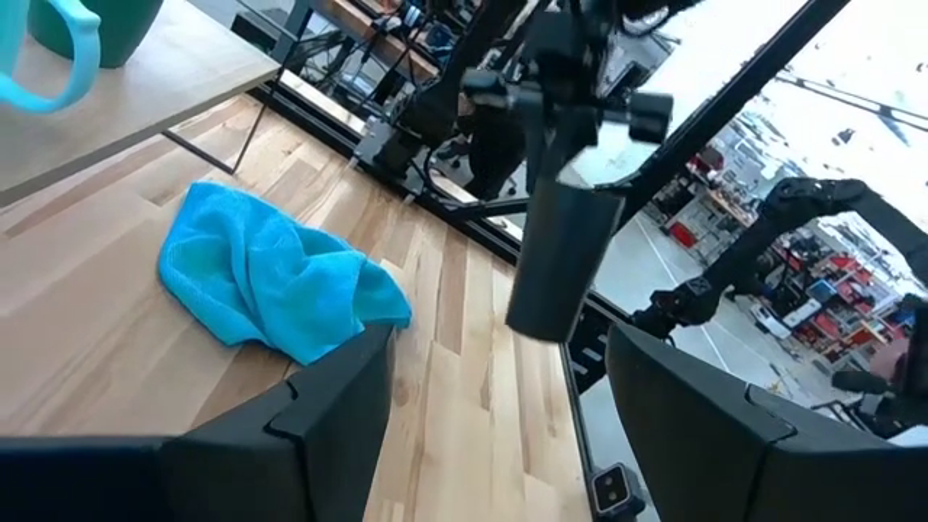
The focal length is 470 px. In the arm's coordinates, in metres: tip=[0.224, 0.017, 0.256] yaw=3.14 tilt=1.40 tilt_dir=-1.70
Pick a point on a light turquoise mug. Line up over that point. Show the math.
Light turquoise mug: at (81, 70)
Where the gripper would land: below the image
Error right in the image ≈ -0.171 m
Error up in the image ≈ 0.139 m
Image right, in the arm's axes = (cos(yaw), sin(yaw)) = (cos(3.14), sin(3.14)) = (-1.000, 0.002)
Image up, in the arm's axes = (-sin(yaw), cos(yaw)) = (-0.002, -1.000)
Move = error right × image right + error up × image up = -0.171 × (-1.000, 0.002) + 0.139 × (-0.002, -1.000) = (0.171, -0.139) m
Target = tip + move = (0.224, 0.017) + (0.171, -0.139) = (0.395, -0.122) m
Distance to move = √(0.171² + (-0.139)²) = 0.220 m
Already lined up (within 0.02 m)? 0.220 ≥ 0.02, so no
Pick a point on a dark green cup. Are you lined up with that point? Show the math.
Dark green cup: at (47, 31)
Where the gripper would land: below the image
Error right in the image ≈ -0.244 m
Error up in the image ≈ 0.235 m
Image right, in the arm's axes = (cos(yaw), sin(yaw)) = (cos(3.14), sin(3.14)) = (-1.000, 0.002)
Image up, in the arm's axes = (-sin(yaw), cos(yaw)) = (-0.002, -1.000)
Move = error right × image right + error up × image up = -0.244 × (-1.000, 0.002) + 0.235 × (-0.002, -1.000) = (0.244, -0.235) m
Target = tip + move = (0.224, 0.017) + (0.244, -0.235) = (0.468, -0.218) m
Distance to move = √(0.244² + (-0.235)²) = 0.339 m
Lined up (within 0.02 m)? 0.339 ≥ 0.02, so no
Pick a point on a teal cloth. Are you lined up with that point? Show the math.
Teal cloth: at (276, 283)
Where the gripper would land: below the image
Error right in the image ≈ -0.055 m
Error up in the image ≈ 0.262 m
Image right, in the arm's axes = (cos(yaw), sin(yaw)) = (cos(3.14), sin(3.14)) = (-1.000, 0.002)
Image up, in the arm's axes = (-sin(yaw), cos(yaw)) = (-0.002, -1.000)
Move = error right × image right + error up × image up = -0.055 × (-1.000, 0.002) + 0.262 × (-0.002, -1.000) = (0.054, -0.262) m
Target = tip + move = (0.224, 0.017) + (0.054, -0.262) = (0.278, -0.245) m
Distance to move = √(0.054² + (-0.262)²) = 0.268 m
Lined up (within 0.02 m)? 0.268 ≥ 0.02, so no
